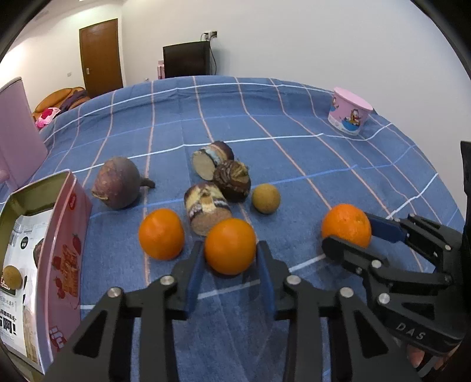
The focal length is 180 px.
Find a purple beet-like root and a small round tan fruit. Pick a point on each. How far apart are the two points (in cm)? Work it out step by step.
Purple beet-like root: pixel (116, 183), depth ≈ 12.9 cm
Small round tan fruit: pixel (265, 198), depth ≈ 15.0 cm
Gap across the image ≈ 12.6 cm
Depth gap = 15.0 − 12.9 = 2.1 cm
Straight-line distance = √(gap across the image² + depth gap²) = √(12.6² + 2.1²) = 12.8 cm
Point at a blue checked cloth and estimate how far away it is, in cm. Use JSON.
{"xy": [294, 140], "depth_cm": 25.7}
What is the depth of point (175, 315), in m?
0.066
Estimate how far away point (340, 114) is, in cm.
30.7
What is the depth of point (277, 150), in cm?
23.5
